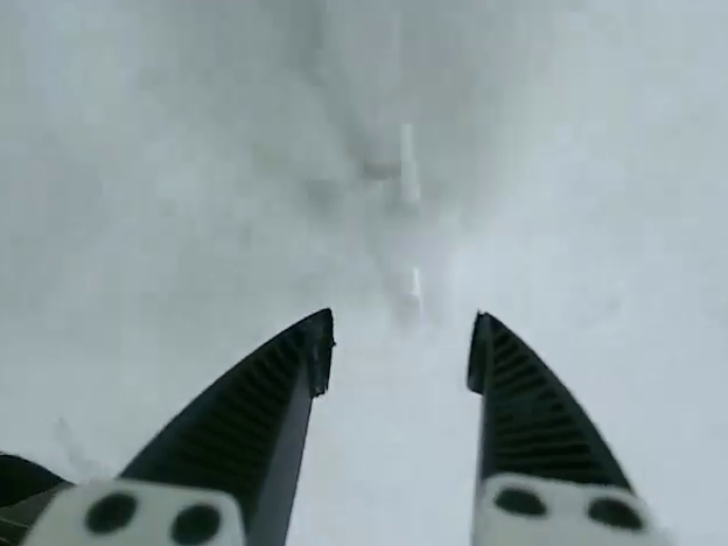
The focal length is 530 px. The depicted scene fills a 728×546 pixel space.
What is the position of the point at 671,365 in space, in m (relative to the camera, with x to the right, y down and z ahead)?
(0.102, 0.031, 0.178)

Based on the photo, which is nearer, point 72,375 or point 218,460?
point 218,460

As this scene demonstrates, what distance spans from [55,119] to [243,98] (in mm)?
49

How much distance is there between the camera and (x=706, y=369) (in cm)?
17.9

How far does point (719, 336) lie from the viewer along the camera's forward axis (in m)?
0.172

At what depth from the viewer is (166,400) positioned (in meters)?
0.182

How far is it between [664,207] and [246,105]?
11.8 centimetres

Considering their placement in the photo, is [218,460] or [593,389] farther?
[593,389]

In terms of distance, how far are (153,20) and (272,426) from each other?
0.098m

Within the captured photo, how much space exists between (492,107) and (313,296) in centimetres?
7.5

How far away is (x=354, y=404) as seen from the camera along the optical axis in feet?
0.605

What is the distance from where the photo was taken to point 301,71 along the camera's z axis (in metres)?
0.131

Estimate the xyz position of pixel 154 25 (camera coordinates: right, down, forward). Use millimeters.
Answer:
(-50, -59, 125)

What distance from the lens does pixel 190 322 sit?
167mm

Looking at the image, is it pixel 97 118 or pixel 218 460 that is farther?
pixel 97 118

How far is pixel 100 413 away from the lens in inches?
7.25

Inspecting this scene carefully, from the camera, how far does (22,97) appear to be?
133 mm

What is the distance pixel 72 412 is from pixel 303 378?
0.375 feet

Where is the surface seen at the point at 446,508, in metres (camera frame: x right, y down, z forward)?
(0.032, 0.093, 0.212)

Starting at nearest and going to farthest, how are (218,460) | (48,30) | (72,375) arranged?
(218,460)
(48,30)
(72,375)

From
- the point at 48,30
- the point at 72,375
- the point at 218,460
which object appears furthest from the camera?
the point at 72,375

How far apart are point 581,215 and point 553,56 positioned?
4.6 centimetres

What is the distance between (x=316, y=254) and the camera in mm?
157
